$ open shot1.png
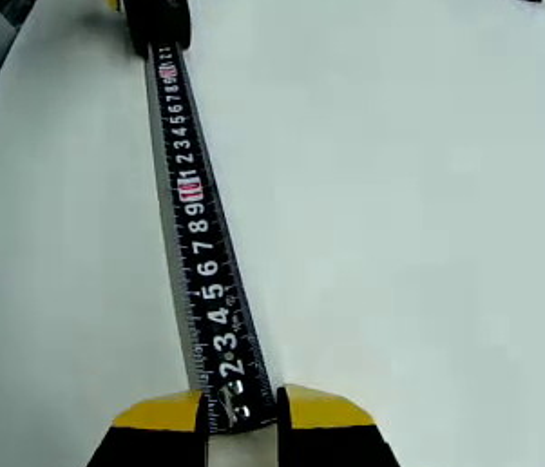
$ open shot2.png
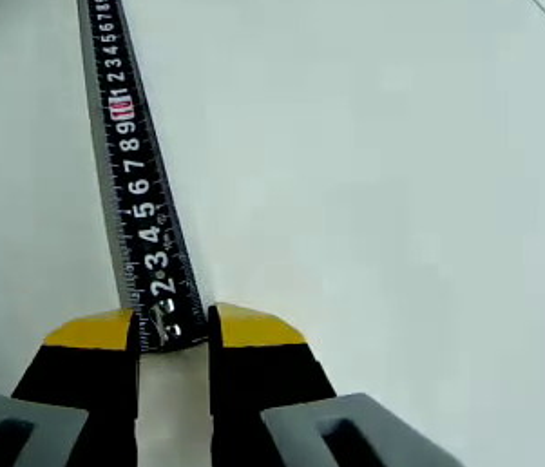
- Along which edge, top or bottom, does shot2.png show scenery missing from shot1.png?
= bottom
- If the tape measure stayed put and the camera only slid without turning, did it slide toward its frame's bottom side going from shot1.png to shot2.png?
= yes
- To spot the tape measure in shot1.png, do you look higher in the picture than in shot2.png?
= no
